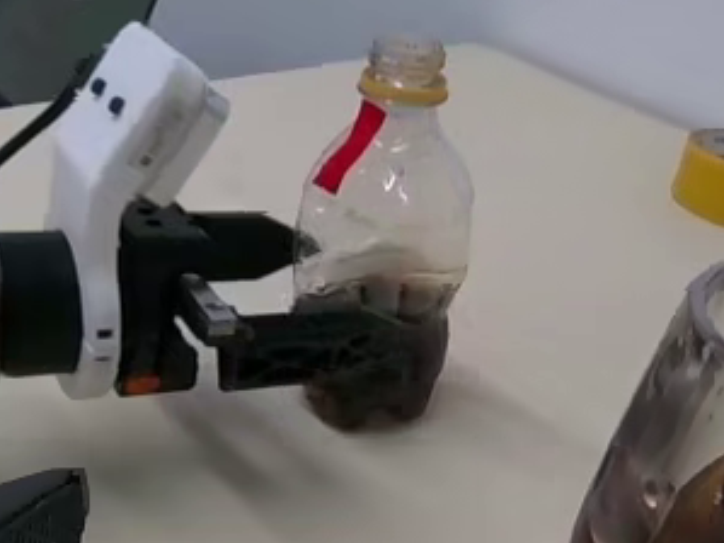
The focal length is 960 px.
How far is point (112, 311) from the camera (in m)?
0.304
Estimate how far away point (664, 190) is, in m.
0.641
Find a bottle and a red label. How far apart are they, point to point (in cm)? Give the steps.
Bottle: pixel (383, 226), depth ≈ 33.9 cm
Red label: pixel (374, 115), depth ≈ 33.7 cm
Difference in the image plane ≈ 3.9 cm
Depth difference = 33.9 - 33.7 = 0.2 cm
Distance = sqrt(difference in the image plane^2 + depth difference^2) = sqrt(3.9^2 + 0.2^2) = 3.9 cm
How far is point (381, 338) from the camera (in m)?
0.349
